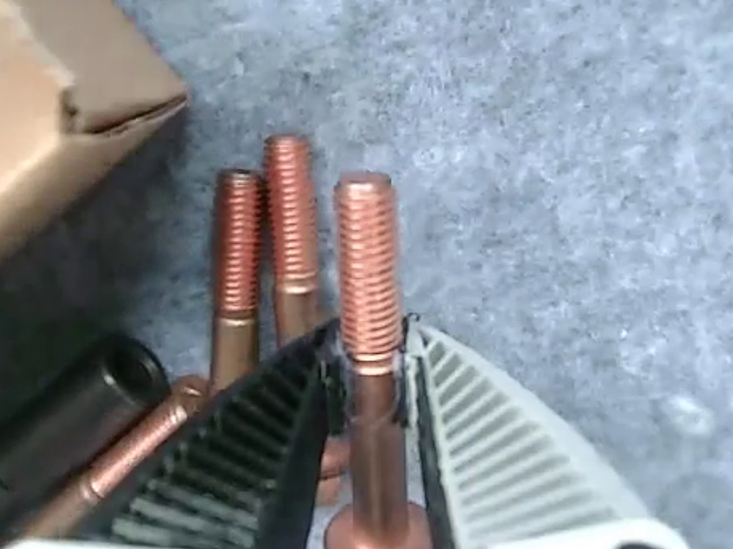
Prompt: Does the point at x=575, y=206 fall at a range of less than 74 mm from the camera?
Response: No

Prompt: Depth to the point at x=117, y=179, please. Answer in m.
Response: About 0.144 m

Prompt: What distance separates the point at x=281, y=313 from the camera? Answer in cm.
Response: About 14.6 cm

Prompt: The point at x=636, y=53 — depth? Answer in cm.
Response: About 12.8 cm

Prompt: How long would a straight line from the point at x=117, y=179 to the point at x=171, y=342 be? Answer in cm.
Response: About 3.6 cm

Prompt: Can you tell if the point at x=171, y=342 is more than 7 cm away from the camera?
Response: Yes

